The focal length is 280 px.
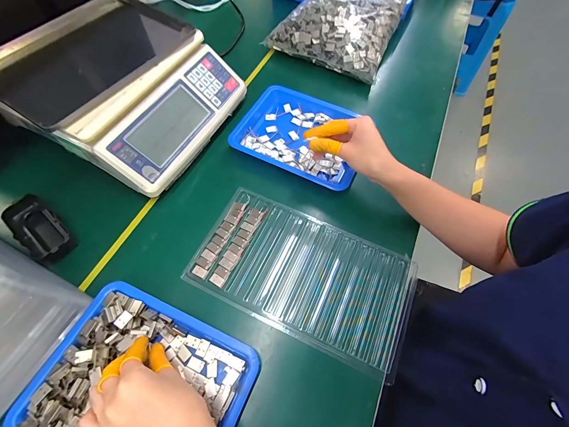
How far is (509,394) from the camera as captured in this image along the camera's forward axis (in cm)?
17.9

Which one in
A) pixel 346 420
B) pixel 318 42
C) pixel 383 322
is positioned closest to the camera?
pixel 346 420

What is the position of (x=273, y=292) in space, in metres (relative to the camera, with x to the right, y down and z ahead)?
(-0.015, 0.107, 0.377)

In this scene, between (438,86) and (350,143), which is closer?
(350,143)

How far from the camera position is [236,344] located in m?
0.32

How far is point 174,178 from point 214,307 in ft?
0.67

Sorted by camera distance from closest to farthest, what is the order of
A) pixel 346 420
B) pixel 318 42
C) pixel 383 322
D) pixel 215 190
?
pixel 346 420
pixel 383 322
pixel 215 190
pixel 318 42

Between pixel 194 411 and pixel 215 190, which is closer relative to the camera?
pixel 194 411

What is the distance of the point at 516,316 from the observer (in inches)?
8.36

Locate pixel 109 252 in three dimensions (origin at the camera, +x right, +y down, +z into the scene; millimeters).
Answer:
(-245, 54, 387)

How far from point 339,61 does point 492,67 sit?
6.095 feet

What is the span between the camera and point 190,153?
44.1 centimetres

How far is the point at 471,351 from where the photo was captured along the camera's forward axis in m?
0.23

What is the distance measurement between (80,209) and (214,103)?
270 millimetres

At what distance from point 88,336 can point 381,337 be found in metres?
0.35

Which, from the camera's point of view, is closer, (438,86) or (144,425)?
(144,425)

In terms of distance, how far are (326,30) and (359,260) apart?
0.46 m

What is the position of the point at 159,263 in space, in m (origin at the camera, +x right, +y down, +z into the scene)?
(-0.174, 0.070, 0.386)

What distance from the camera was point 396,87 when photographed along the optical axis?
22.48 inches

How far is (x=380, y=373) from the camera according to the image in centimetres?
32.5

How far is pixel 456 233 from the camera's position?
1.272ft

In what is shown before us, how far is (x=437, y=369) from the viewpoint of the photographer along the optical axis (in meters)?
0.26

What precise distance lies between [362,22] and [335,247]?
457 mm
